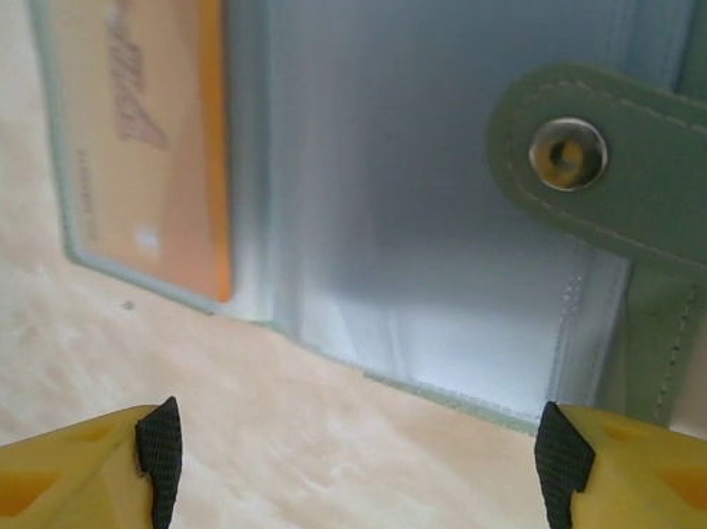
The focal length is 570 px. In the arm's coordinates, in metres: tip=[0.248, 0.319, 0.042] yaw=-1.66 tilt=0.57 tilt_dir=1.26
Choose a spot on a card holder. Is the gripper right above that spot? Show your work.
Card holder: pixel (311, 39)
Spot straight below the gripper: (423, 360)
Error right in the picture ~ -0.024 m
Error up in the picture ~ 0.061 m
Picture right, in the arm's axes = (cos(yaw), sin(yaw)) = (cos(-1.66), sin(-1.66)) = (-0.089, -0.996)
Picture up, in the arm's axes = (-sin(yaw), cos(yaw)) = (0.996, -0.089)
Move = error right * picture right + error up * picture up = -0.024 * (-0.089, -0.996) + 0.061 * (0.996, -0.089) = (0.063, 0.018) m
New position = tip + move = (0.248, 0.319) + (0.063, 0.018) = (0.311, 0.337) m
Length of the move = sqrt(0.063**2 + 0.018**2) = 0.066 m
Lined up (within 0.02 m)? 0.066 >= 0.02, so no
